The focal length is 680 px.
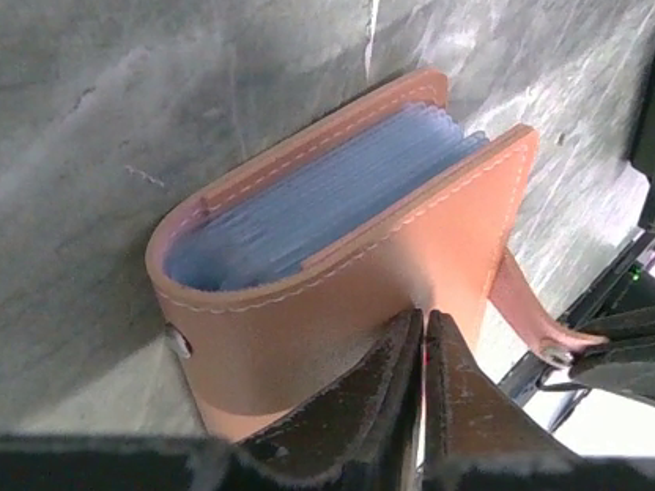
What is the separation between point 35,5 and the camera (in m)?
0.08

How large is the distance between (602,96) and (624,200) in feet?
0.60

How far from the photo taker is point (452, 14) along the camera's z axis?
0.470 ft

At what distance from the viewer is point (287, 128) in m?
0.13

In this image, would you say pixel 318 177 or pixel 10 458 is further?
pixel 318 177

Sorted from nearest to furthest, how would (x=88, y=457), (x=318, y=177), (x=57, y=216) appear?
(x=88, y=457)
(x=57, y=216)
(x=318, y=177)

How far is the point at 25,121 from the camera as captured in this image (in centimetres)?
8.9

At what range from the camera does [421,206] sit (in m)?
0.12

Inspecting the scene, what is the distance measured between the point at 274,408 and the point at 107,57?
7.0cm

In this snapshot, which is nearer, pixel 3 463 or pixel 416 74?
pixel 3 463

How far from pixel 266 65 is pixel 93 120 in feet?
0.10

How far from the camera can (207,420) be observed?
141 mm

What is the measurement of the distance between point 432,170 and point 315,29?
0.03 m

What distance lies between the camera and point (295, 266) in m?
0.11

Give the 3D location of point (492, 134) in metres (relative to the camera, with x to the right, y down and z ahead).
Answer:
(0.049, -0.033, 0.195)

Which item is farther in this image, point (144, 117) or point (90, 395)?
point (90, 395)

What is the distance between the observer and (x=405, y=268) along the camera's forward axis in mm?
126

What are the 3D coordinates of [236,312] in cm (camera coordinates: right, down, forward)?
(-1.3, 1.0, 10.6)

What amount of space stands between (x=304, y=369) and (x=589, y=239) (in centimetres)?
31.8

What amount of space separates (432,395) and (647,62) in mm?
239

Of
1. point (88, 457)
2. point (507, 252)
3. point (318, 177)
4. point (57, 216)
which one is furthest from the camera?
point (507, 252)

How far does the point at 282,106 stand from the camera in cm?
12.1

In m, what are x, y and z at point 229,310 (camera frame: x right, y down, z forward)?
(-0.014, 0.010, 0.106)
